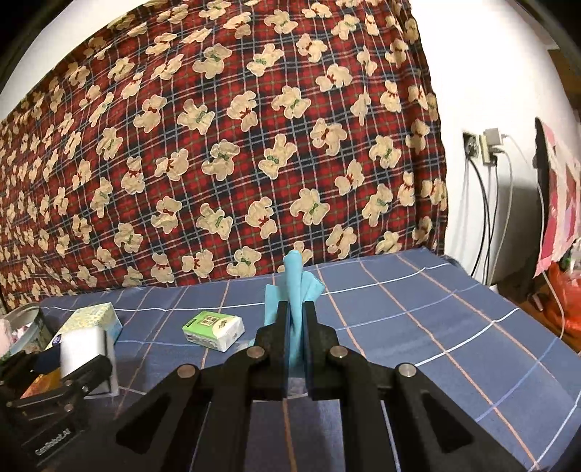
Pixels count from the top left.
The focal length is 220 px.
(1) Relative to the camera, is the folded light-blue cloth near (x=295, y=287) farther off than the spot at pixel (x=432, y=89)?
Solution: Nope
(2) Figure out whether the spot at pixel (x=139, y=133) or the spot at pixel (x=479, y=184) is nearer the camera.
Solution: spot at pixel (x=139, y=133)
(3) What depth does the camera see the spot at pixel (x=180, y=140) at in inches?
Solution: 13.4
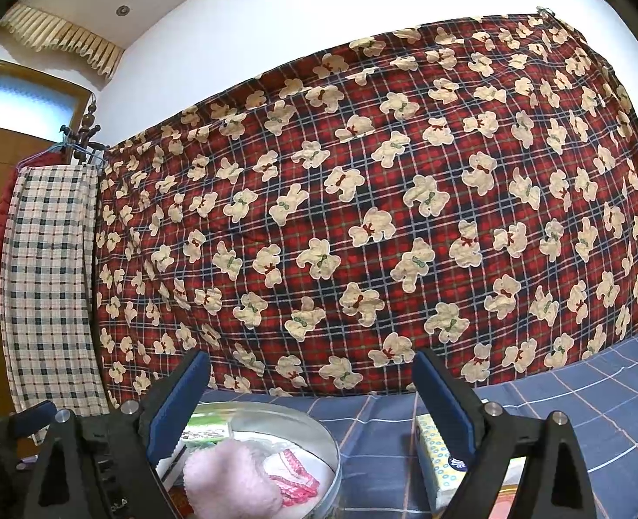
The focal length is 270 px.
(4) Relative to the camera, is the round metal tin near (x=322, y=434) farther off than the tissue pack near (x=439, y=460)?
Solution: Yep
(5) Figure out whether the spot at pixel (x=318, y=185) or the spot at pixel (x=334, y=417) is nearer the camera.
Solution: spot at pixel (x=334, y=417)
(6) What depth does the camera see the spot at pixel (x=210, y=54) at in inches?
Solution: 24.4
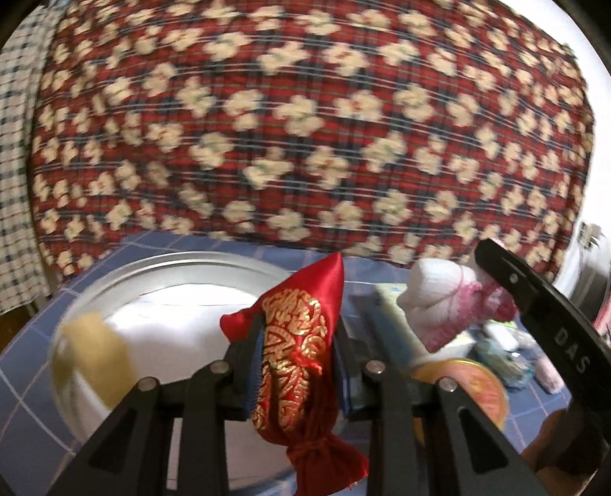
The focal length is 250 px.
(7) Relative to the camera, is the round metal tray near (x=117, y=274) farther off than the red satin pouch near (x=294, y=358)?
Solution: Yep
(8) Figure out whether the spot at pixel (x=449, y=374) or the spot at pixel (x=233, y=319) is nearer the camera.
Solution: spot at pixel (x=233, y=319)
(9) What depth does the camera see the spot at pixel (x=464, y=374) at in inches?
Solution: 6.8
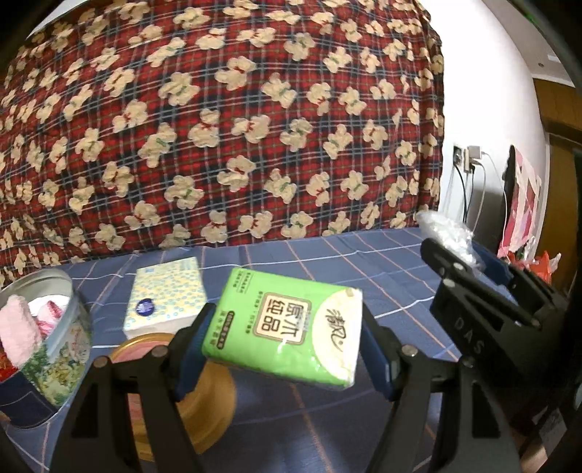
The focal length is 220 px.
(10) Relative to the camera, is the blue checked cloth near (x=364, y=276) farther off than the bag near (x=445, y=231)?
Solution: Yep
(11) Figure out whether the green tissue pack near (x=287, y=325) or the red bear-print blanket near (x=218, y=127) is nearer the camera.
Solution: green tissue pack
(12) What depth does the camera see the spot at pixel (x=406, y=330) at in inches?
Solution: 9.3
